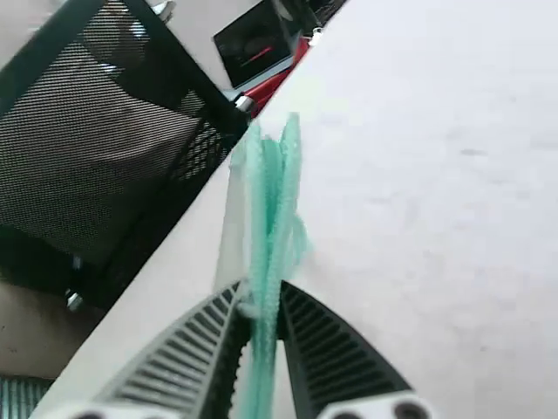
1. Could you check which is nearer to the camera, point [323, 106] or point [238, 349]?
a: point [323, 106]
b: point [238, 349]
b
2. Along the viewing direction, how far away is point [148, 161]?
a: 74.5 cm
b: 40.3 cm
a
3. Could you estimate how much farther point [123, 101] is from the camera than point [315, 264]?
a: 57.5 cm
b: 38.9 cm
b
4. How far from the camera would you say point [463, 344] is?
a: 19.4 cm
b: 13.6 cm
c: 27.9 cm
d: 9.5 cm
a
